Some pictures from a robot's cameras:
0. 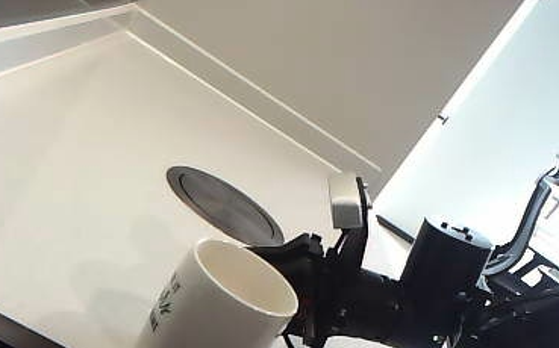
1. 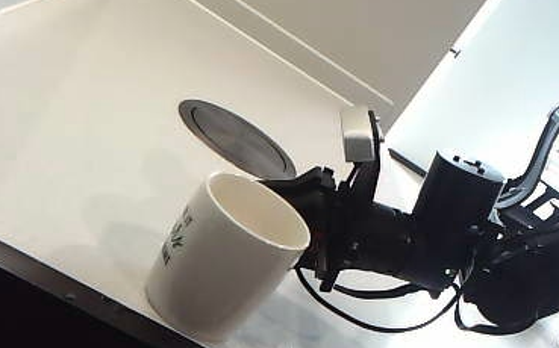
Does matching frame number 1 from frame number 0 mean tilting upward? no
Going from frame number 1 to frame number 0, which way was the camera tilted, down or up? up
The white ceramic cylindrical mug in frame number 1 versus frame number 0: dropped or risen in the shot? risen
